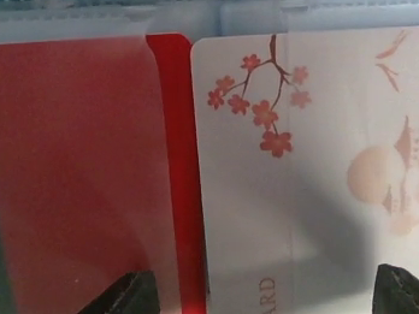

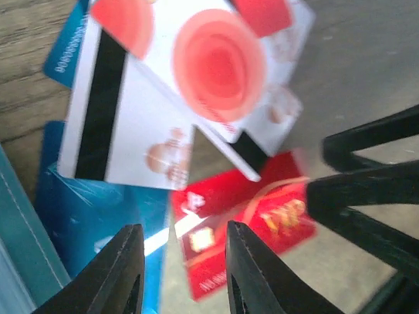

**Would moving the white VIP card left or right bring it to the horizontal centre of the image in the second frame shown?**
Right.

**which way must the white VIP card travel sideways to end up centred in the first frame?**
Left.

